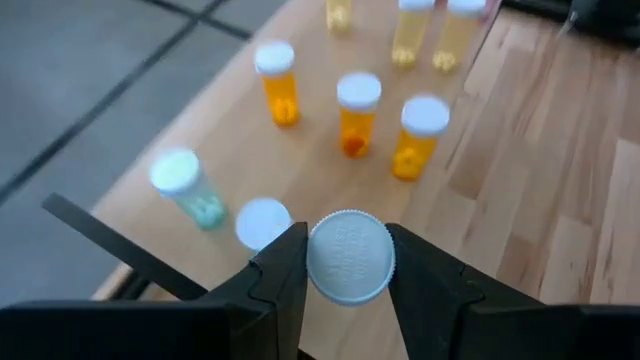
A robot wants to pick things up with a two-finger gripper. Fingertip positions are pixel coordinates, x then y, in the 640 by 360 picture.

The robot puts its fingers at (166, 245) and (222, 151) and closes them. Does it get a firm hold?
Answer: Yes

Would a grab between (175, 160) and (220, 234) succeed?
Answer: Yes

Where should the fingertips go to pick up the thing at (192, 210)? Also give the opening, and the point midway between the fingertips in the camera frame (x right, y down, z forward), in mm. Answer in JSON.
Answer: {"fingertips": [[162, 220], [227, 170]], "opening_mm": 48, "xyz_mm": [-76, 7, 195]}

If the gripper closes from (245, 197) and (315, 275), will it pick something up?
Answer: Yes

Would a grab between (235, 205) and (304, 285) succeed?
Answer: Yes

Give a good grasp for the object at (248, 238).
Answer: [[242, 262], [298, 219]]

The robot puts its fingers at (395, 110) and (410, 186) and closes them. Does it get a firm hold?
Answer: No

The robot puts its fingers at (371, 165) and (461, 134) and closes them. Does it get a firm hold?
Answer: Yes

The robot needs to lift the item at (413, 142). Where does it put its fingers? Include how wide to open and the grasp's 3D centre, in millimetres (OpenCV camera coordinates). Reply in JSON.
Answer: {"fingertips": [[377, 154], [452, 139]], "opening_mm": 50, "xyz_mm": [60, -23, 207]}

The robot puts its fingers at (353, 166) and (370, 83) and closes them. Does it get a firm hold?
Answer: Yes

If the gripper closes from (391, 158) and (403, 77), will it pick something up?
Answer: No

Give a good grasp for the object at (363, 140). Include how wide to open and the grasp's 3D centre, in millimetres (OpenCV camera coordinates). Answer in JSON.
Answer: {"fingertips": [[321, 118], [392, 123]], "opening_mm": 47, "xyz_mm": [23, -42, 219]}

